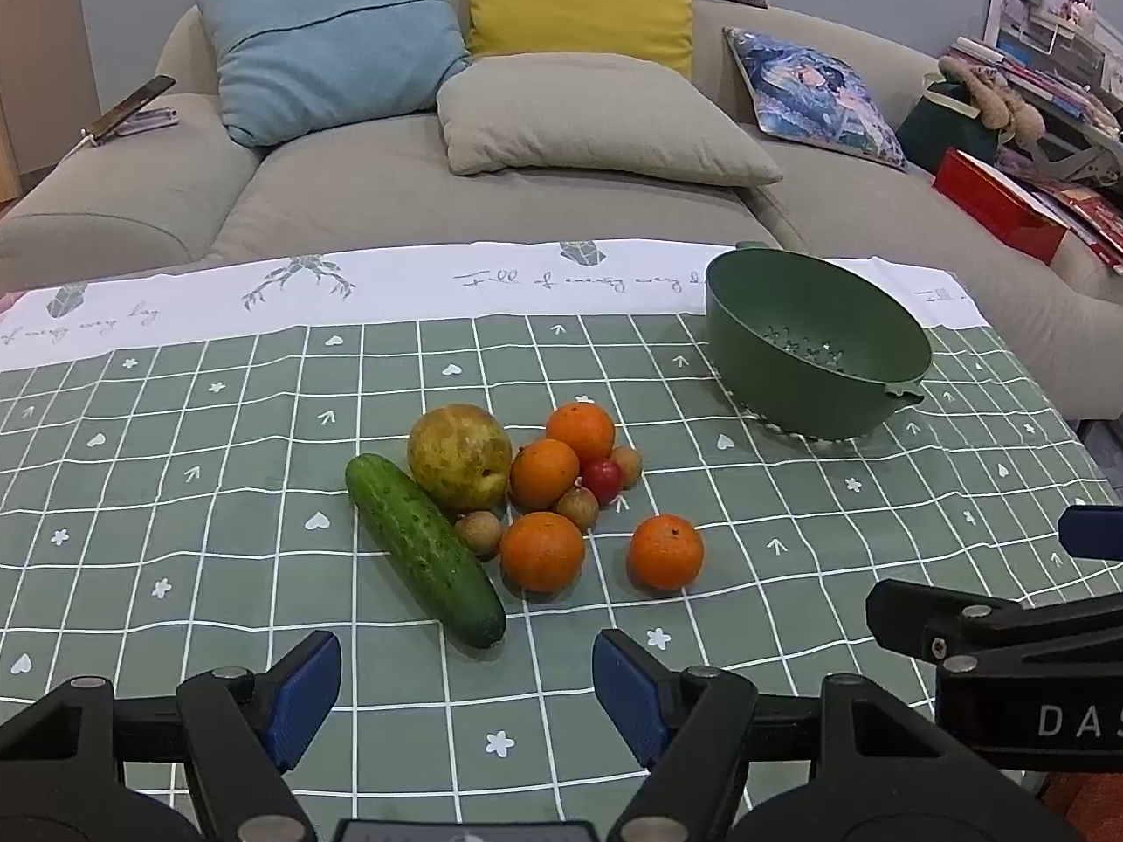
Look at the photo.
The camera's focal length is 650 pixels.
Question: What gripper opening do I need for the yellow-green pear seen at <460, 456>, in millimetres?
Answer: Roughly 61 millimetres

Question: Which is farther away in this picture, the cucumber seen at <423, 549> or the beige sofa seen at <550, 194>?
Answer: The beige sofa

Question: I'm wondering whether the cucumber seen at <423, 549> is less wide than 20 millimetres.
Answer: No

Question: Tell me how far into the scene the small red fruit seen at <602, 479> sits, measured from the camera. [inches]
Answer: Roughly 15.6 inches

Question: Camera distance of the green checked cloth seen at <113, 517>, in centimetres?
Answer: Roughly 39.9 centimetres

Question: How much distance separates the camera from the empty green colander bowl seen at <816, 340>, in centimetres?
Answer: Roughly 52.6 centimetres

